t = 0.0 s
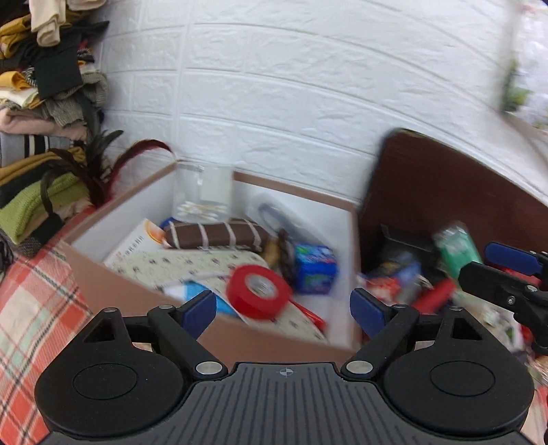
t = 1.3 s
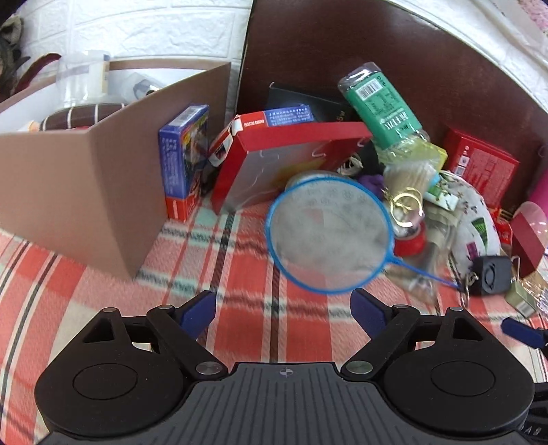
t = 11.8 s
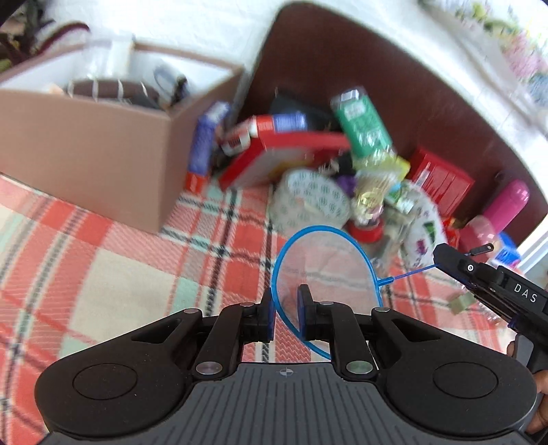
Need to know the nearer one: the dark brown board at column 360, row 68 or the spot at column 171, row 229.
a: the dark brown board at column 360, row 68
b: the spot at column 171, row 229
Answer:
b
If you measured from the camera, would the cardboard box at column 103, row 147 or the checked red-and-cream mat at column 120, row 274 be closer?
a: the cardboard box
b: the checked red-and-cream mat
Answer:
a
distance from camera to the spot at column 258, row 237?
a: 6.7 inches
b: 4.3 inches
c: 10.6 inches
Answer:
c
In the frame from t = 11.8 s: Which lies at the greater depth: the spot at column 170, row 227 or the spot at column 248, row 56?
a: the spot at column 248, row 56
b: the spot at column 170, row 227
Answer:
a
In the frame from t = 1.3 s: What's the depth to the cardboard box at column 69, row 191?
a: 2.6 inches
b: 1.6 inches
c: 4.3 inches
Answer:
c
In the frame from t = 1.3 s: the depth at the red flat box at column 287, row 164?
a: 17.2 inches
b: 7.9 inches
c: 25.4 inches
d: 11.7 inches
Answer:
b
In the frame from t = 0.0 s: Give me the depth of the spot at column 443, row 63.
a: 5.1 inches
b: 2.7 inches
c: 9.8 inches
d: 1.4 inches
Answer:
c
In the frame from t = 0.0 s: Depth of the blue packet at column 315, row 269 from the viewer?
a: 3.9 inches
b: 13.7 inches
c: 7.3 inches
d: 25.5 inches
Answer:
b
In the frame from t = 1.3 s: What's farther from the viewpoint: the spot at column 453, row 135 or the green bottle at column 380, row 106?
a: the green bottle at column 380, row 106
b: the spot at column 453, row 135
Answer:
b
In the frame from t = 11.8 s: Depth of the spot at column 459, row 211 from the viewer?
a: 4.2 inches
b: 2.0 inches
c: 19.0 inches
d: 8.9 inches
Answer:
c
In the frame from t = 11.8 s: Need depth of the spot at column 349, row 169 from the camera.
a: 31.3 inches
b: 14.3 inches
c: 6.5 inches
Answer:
b
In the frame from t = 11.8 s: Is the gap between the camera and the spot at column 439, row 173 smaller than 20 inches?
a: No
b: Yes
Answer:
b
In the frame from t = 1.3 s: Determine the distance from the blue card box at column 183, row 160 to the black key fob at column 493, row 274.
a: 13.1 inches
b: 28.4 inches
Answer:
a
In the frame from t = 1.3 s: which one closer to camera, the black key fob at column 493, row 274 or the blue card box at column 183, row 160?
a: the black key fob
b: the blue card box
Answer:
b
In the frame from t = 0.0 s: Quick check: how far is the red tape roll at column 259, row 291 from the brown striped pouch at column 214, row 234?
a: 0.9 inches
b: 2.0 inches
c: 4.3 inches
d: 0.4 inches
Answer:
c
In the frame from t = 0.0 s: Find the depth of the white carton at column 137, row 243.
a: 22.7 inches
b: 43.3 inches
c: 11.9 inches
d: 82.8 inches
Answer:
c
